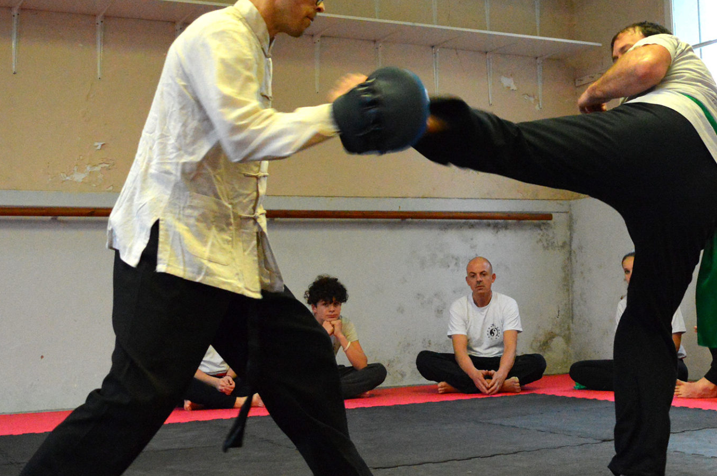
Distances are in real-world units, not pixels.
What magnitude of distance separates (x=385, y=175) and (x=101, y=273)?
2.10m

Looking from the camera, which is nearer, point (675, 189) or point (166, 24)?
point (675, 189)

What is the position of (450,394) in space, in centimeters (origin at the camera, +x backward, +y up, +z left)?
(-622, -100, -59)

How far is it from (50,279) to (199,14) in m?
1.98

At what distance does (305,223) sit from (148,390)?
473cm

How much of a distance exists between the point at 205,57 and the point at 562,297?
5902 millimetres

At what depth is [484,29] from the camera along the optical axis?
24.9ft

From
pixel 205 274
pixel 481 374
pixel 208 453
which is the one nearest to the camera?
pixel 205 274

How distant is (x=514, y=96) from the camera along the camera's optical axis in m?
7.70

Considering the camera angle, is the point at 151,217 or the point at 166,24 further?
the point at 166,24

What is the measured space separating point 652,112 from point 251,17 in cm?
99

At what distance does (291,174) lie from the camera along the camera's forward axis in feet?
22.6

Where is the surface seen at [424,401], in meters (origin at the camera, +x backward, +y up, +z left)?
(-5.68, -0.95, -0.39)

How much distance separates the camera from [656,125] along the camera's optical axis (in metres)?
2.24

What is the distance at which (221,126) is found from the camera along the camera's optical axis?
204 centimetres

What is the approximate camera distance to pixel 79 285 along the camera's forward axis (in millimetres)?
6243

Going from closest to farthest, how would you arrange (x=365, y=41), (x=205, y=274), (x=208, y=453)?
(x=205, y=274) → (x=208, y=453) → (x=365, y=41)

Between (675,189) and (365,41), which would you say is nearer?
(675,189)

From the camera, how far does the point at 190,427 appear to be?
15.9 feet

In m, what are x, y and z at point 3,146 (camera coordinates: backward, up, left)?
(-6.20, 0.57, 2.15)

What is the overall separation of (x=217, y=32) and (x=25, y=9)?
4.58 metres

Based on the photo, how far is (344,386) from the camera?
625cm

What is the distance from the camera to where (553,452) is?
3.59 meters
